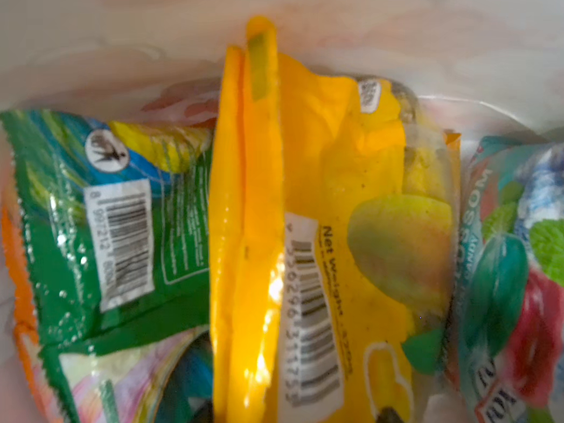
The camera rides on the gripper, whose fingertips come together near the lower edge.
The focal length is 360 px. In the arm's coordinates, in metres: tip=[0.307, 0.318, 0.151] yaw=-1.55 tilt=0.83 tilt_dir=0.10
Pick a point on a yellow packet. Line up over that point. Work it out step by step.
Yellow packet: at (334, 160)
Spot straight below the gripper: (293, 422)
Offset right in the image ≈ 0.013 m
Offset up in the image ≈ 0.065 m
Image right, in the arm's axes = (cos(yaw), sin(yaw)) = (cos(-1.55), sin(-1.55)) = (0.021, -1.000)
Image up, in the arm's axes = (-sin(yaw), cos(yaw)) = (1.000, 0.021)
Move = offset right * image right + offset up * image up = 0.013 * (0.021, -1.000) + 0.065 * (1.000, 0.021) = (0.065, -0.012) m
Target = tip + move = (0.307, 0.318) + (0.065, -0.012) = (0.372, 0.306) m
Length of the move = sqrt(0.065^2 + (-0.012)^2) = 0.066 m
Lined up before the move (within 0.02 m)? 0.066 >= 0.02, so no
